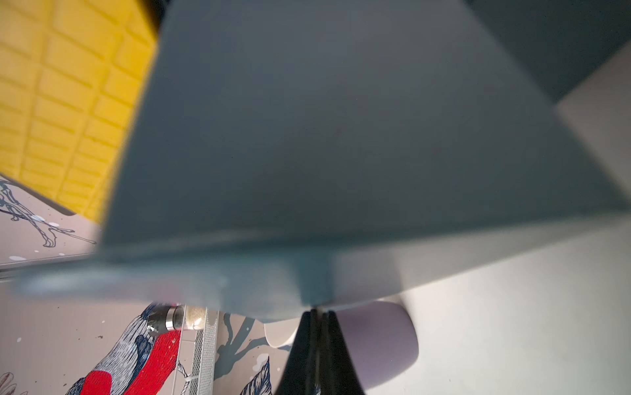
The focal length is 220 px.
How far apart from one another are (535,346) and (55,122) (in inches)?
9.99

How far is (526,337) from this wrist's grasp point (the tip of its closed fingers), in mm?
126

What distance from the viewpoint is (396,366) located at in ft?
0.743

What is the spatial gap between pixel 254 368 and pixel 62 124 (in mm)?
632

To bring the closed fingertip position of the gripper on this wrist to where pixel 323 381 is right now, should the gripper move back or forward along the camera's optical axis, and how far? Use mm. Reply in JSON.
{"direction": "back", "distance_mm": 28}

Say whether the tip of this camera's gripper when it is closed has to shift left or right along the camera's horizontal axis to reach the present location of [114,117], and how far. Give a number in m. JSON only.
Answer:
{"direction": "left", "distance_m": 0.093}

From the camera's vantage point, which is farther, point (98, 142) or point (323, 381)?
point (98, 142)

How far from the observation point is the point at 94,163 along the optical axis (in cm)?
10.2

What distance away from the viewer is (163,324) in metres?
0.506

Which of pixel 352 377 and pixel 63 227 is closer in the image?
pixel 352 377

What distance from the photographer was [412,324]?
239 mm

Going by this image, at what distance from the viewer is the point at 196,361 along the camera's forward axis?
512mm

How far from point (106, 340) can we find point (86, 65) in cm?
76.4

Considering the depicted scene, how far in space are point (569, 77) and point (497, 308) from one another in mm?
125

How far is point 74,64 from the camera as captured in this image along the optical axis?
0.088 m

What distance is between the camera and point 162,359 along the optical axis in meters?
0.556

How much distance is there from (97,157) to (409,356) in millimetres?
291

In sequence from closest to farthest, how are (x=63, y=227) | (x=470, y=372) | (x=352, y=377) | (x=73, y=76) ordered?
(x=352, y=377) → (x=73, y=76) → (x=470, y=372) → (x=63, y=227)

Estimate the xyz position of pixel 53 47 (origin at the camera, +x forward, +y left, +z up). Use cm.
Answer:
(8.3, 9.9, 5.2)

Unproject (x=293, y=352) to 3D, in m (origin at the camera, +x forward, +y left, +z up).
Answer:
(0.070, 0.007, -0.046)

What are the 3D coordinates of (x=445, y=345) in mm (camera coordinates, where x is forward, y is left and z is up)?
(194, -113, -122)

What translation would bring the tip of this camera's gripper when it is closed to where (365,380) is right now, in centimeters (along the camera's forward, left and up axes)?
(12.2, -4.8, -11.9)

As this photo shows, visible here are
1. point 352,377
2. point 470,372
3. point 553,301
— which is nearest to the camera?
point 352,377

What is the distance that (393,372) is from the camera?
0.228 m

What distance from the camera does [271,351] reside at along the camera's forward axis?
22.57 inches

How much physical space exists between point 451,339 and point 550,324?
0.087 m

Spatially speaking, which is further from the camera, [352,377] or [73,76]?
[73,76]
